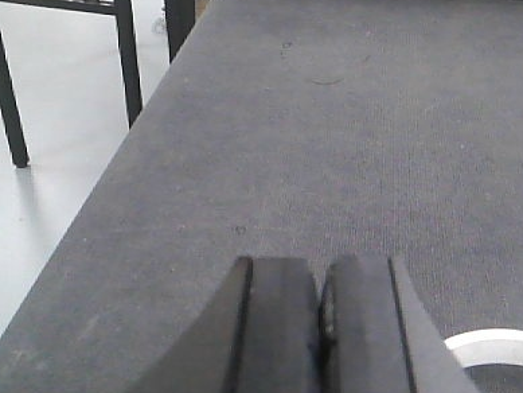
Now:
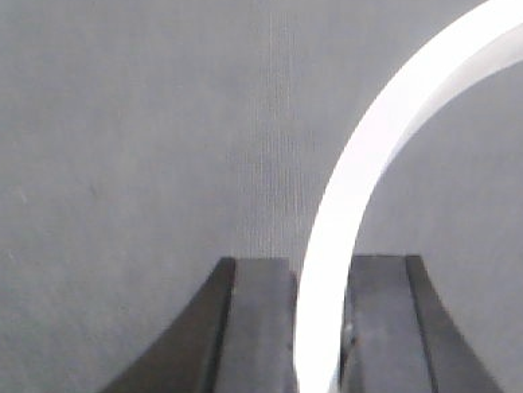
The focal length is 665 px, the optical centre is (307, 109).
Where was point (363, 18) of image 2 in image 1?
[463, 134]
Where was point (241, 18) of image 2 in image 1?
[360, 121]
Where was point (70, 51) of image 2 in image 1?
[222, 129]
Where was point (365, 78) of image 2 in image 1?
[463, 179]
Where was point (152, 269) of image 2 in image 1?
hidden
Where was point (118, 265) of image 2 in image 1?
hidden
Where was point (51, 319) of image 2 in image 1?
[202, 316]
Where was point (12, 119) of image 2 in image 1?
[176, 170]
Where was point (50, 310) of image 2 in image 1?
[201, 309]
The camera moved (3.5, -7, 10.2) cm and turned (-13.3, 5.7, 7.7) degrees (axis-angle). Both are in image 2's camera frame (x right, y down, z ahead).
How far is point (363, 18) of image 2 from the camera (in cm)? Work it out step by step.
Same point in image 1: (463, 134)
Lens distortion: small
Corrected for the turn = (463, 134) rotated by (13.3, -5.7, -7.7) degrees = (389, -38)
Disparity in y = -38 - 18 = -56 px
Pixels from centre = -38 - 109 = -147 px
Depth = (focal length · move down - pixels from centre · move ahead) / disparity = (665 · (-7) - (-147) · 10.2) / (-56) = (-4655 - (-1499.4)) / (-56) = -3155.6 / (-56) = 56.4 cm
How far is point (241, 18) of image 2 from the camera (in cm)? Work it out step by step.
Same point in image 1: (360, 121)
Lens distortion: small
Corrected for the turn = (360, 121) rotated by (13.3, -5.7, -7.7) degrees = (285, -38)
Disparity in y = -38 - 18 = -56 px
Pixels from centre = -38 - 109 = -147 px
Depth = (focal length · move down - pixels from centre · move ahead) / disparity = (665 · (-7) - (-147) · 10.2) / (-56) = (-4655 - (-1499.4)) / (-56) = -3155.6 / (-56) = 56.4 cm
